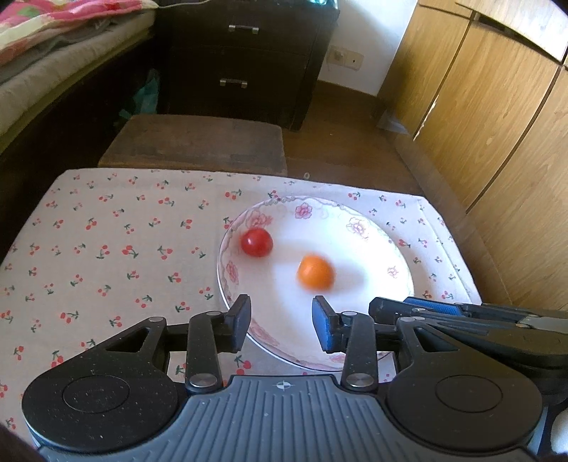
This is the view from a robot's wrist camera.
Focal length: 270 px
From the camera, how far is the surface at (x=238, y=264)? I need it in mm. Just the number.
233
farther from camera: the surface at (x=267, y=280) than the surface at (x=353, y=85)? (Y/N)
N.
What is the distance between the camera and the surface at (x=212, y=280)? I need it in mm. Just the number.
238
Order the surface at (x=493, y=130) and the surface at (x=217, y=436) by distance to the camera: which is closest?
surface at (x=217, y=436)
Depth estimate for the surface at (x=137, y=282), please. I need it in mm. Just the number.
216
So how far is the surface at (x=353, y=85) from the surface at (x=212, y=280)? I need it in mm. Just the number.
1312
